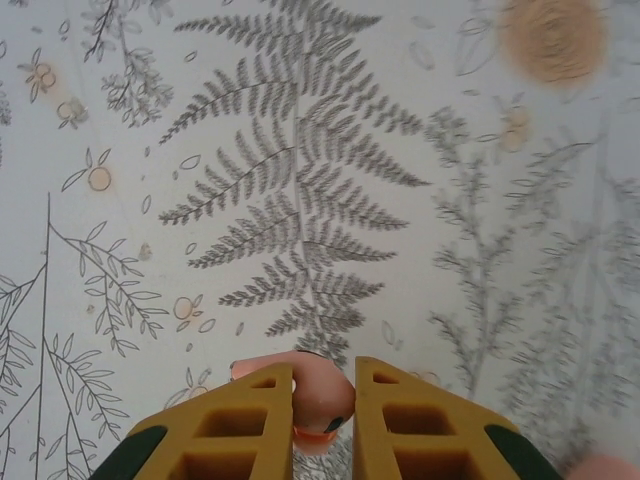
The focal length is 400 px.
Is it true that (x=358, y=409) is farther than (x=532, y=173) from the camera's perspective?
No

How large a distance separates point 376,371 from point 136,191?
0.361 feet

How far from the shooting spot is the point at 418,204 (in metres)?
0.154

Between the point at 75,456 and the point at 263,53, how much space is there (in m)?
0.164

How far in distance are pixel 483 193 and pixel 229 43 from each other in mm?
115

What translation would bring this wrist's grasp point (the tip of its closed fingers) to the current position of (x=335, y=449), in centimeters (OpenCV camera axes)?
(0.5, 4.6, 5.6)

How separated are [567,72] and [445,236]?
86 mm

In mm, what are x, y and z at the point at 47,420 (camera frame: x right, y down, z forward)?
(-99, 65, 140)

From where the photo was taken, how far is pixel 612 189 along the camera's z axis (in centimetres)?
16.1

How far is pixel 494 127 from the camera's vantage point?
15.8 centimetres

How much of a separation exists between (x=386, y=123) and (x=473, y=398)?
0.372 feet

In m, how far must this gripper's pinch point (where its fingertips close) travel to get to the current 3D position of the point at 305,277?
0.060

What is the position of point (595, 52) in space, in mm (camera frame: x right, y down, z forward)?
(114, -78, 162)

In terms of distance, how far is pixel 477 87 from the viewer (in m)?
0.157

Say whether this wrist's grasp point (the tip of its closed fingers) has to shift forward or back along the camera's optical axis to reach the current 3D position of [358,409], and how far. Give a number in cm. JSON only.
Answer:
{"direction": "back", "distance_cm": 2.5}

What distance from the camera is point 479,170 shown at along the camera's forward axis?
0.514 feet

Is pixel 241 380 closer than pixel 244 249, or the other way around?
pixel 241 380

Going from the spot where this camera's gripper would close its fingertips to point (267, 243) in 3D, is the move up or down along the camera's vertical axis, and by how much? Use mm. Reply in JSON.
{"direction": "up", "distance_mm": 33}

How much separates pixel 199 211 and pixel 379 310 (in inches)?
3.06

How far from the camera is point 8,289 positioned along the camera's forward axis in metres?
0.140

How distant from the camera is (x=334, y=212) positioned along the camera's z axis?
0.496 ft

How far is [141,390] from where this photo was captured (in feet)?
0.470

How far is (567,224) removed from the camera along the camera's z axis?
0.523 feet

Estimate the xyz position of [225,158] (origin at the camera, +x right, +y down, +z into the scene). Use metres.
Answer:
(-0.036, -0.030, 0.148)

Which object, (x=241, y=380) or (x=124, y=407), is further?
(x=124, y=407)
